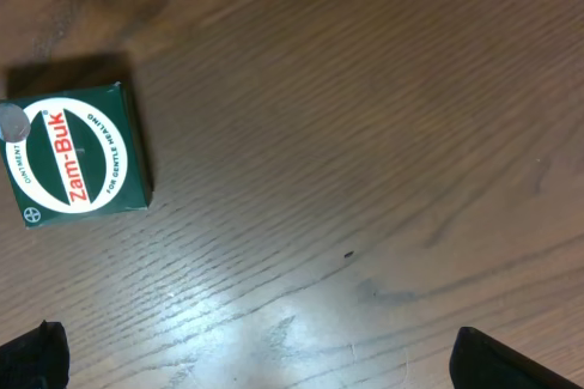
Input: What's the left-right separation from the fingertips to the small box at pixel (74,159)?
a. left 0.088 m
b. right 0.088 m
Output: a.
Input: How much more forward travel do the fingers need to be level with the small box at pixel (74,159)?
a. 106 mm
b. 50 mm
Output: a.
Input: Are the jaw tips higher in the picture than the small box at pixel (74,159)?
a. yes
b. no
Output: b.
